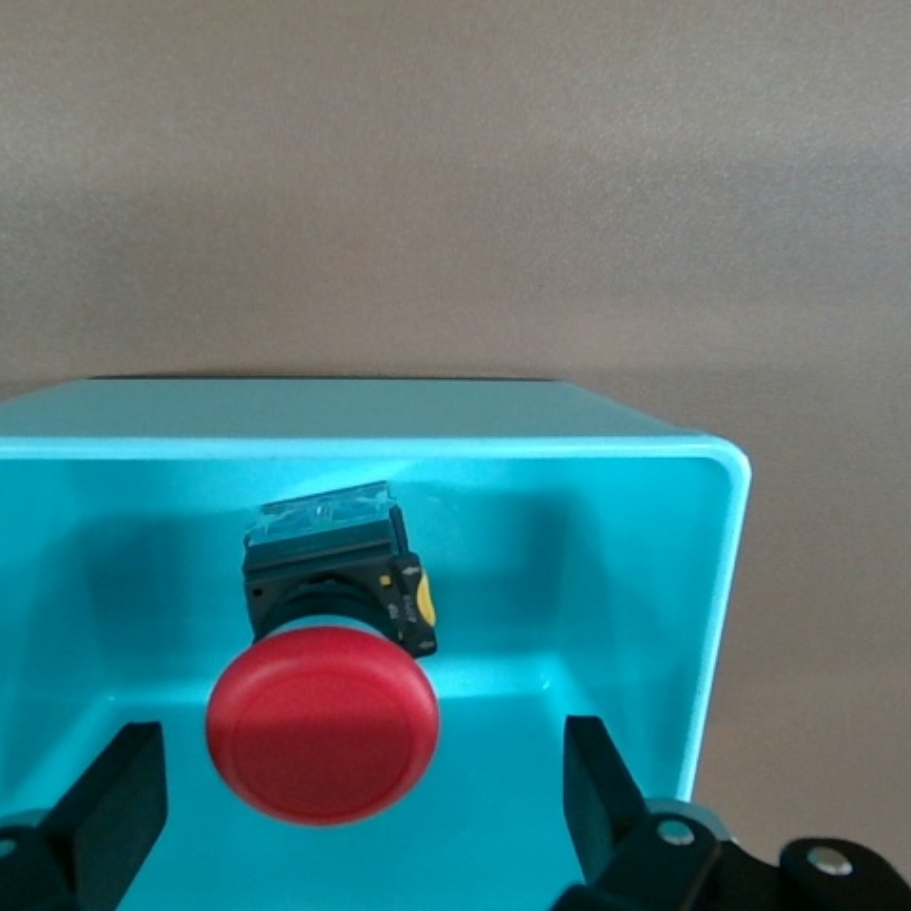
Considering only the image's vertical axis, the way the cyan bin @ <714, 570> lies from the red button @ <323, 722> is up.
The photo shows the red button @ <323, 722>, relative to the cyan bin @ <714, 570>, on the left.
